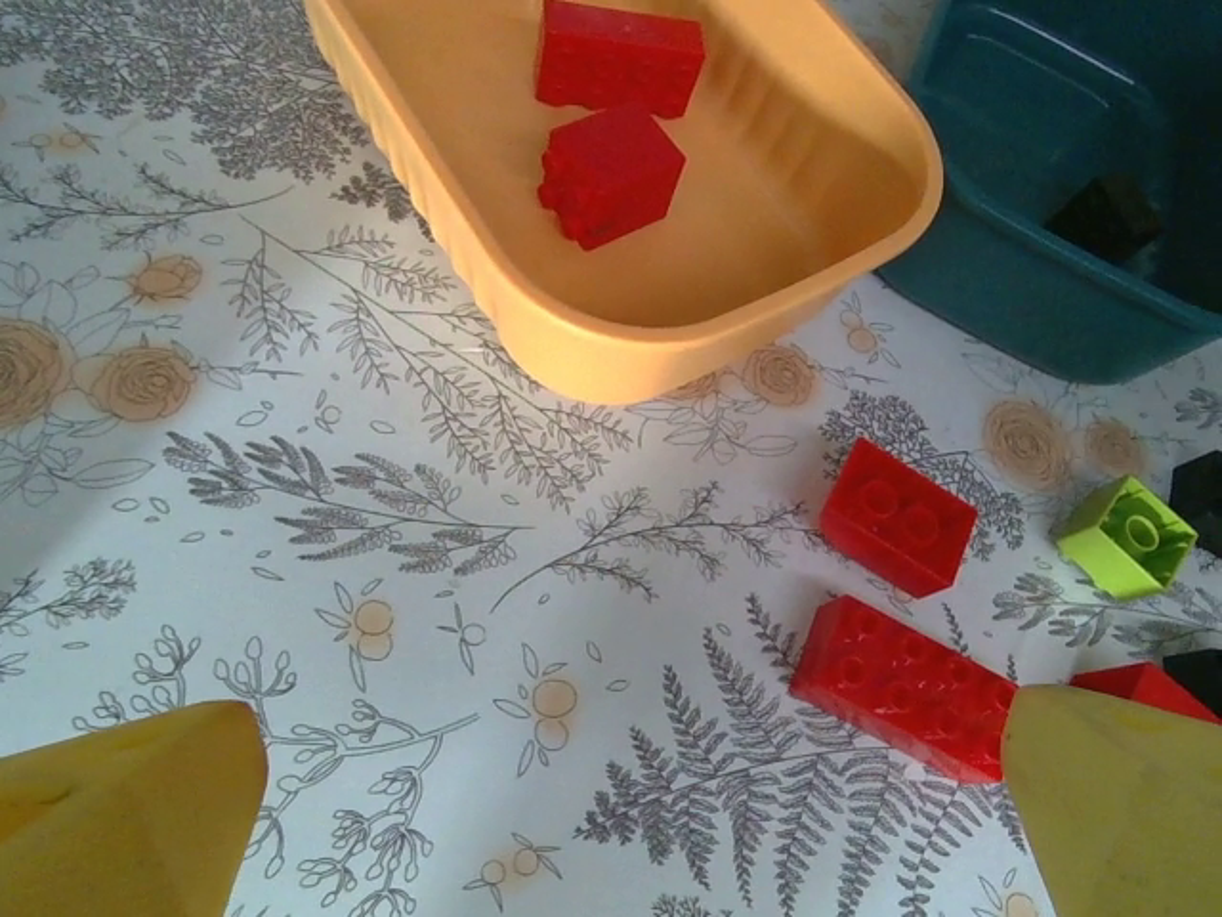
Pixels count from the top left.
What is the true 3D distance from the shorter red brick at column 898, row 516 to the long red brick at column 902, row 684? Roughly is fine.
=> 5 cm
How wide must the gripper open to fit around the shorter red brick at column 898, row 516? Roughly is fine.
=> 5 cm
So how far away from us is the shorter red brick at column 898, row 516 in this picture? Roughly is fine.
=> 24 cm
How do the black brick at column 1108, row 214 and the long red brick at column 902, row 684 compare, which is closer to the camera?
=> the long red brick
